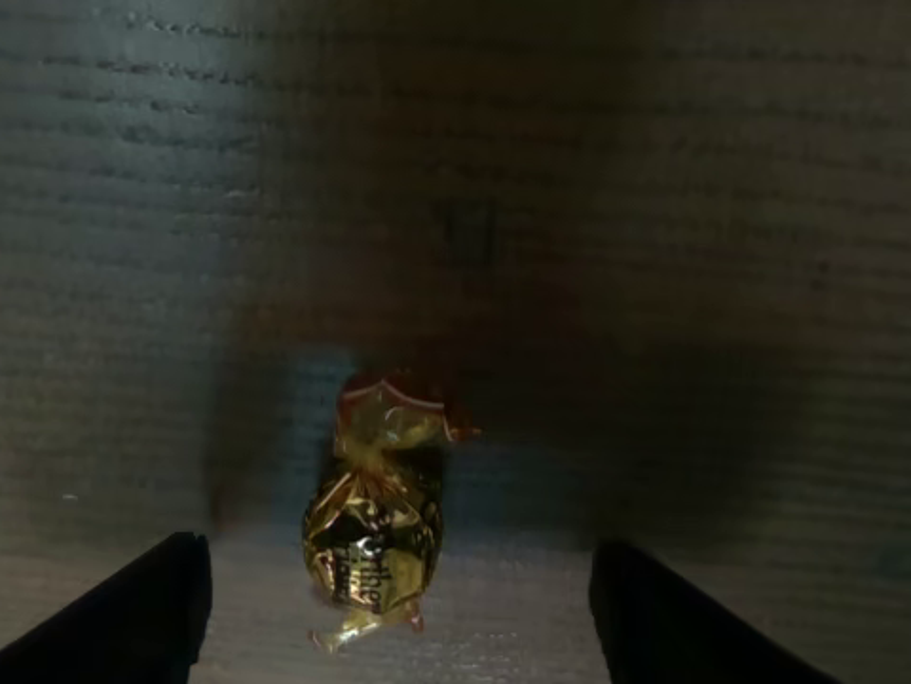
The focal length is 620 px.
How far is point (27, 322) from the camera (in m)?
0.086
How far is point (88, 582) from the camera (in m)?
0.109
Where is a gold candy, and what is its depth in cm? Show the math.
Pixel: (371, 523)
Edges: (315, 498), (440, 529)
Size in pixels = sqrt((440 - 315)^2 + (529 - 498)^2) = 129 px
True size: about 1.8 cm
Distance = focal length * true size / size in pixels = 620 * 1.8 / 129 = 8.7 cm
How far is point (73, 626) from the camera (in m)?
0.066
